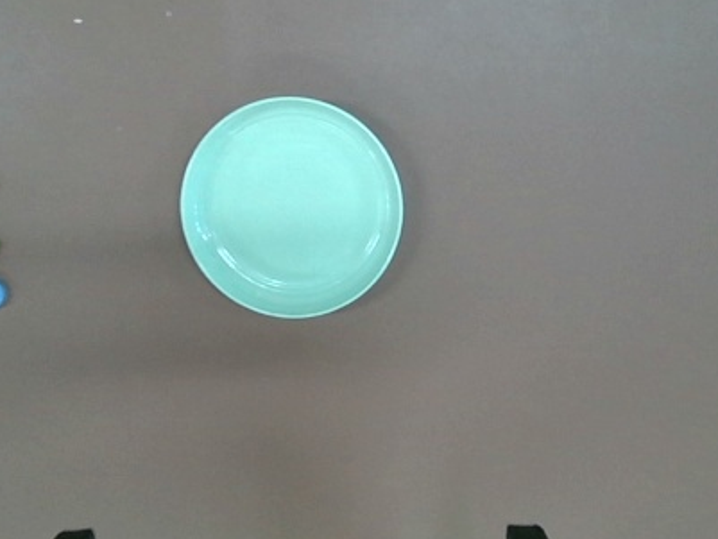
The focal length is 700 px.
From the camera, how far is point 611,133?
619 millimetres

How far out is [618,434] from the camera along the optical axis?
682 millimetres

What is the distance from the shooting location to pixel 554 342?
66.3 cm

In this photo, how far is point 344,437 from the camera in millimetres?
692

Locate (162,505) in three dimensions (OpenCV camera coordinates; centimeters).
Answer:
(-20.7, 24.9, 71.7)

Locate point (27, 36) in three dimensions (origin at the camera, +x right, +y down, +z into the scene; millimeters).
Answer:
(-296, -208, 616)

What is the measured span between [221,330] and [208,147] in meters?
0.177

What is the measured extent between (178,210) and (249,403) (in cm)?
20.3

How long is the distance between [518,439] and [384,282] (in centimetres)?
21.0

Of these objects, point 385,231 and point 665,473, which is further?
point 665,473

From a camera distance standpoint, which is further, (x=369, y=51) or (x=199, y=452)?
(x=199, y=452)

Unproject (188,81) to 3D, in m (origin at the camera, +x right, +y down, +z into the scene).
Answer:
(-0.152, -0.168, 0.620)

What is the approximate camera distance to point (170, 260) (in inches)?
25.87

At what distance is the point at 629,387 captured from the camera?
0.671 metres

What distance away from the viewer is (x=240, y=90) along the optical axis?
621mm

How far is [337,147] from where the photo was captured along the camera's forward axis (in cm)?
62.5

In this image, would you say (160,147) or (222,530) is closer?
(160,147)

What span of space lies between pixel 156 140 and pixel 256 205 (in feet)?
0.356

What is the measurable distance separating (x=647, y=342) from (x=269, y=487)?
0.401m

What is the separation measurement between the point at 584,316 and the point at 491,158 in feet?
0.572

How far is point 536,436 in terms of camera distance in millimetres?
685
